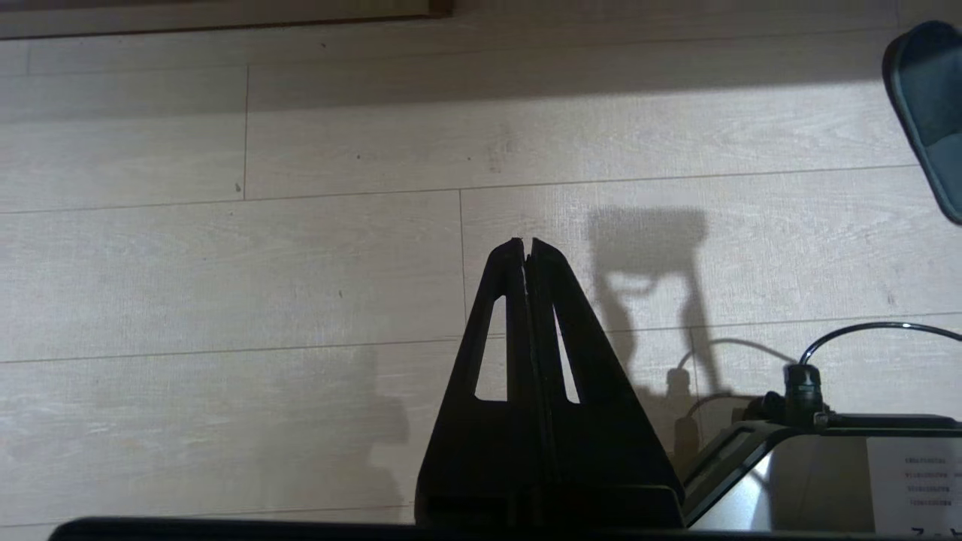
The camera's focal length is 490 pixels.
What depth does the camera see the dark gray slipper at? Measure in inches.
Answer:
24.8 inches
